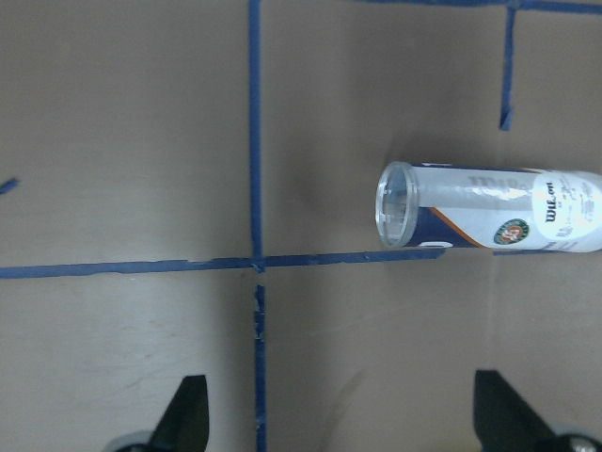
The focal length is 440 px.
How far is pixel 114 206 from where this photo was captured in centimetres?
38.0

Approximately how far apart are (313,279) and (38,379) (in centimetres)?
26.3

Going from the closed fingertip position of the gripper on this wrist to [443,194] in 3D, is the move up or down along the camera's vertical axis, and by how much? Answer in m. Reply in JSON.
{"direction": "up", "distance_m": 0.083}

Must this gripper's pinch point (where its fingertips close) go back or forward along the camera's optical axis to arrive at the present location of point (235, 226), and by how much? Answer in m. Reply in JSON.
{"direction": "forward", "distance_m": 0.239}

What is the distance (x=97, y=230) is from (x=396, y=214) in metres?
0.266

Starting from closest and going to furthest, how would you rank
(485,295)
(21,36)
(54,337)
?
(21,36)
(54,337)
(485,295)

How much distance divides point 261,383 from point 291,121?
251 millimetres

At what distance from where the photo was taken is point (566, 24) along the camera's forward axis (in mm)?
426

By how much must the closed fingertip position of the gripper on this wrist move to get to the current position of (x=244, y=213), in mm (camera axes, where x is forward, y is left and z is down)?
(238, 68, -69)

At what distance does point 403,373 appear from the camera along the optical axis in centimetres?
44.4

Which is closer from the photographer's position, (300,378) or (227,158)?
(227,158)

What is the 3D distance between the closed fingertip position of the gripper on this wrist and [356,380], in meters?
0.296

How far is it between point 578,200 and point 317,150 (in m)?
0.231

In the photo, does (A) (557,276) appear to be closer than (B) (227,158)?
No

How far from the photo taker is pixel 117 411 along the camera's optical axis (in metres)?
0.402

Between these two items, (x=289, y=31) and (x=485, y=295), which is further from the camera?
(x=485, y=295)

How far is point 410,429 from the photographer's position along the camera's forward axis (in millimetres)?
454

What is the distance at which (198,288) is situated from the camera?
1.313 feet

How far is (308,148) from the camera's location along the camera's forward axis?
15.79 inches

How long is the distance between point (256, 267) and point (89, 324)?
0.156 metres

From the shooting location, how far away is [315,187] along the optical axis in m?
0.407

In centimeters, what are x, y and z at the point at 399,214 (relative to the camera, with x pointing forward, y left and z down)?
(39.6, -8.6, -1.0)

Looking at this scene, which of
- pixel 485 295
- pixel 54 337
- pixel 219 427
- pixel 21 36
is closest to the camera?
pixel 21 36

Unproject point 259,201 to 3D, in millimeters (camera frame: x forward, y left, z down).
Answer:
(400, 42, -21)

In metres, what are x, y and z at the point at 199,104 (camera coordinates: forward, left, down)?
(0.381, 0.092, -0.105)

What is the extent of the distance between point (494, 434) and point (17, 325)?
0.397m

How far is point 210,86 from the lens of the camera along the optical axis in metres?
0.381
